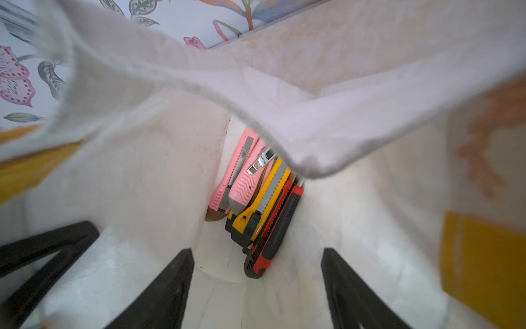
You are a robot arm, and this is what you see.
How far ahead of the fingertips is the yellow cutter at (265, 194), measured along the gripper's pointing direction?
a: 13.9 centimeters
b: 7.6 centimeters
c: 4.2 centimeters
a
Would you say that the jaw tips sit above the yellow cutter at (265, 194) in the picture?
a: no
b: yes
a
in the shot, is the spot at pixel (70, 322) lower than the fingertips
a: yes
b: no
a
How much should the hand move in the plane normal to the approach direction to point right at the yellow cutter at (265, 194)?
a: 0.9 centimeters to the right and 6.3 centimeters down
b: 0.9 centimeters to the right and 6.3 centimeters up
a
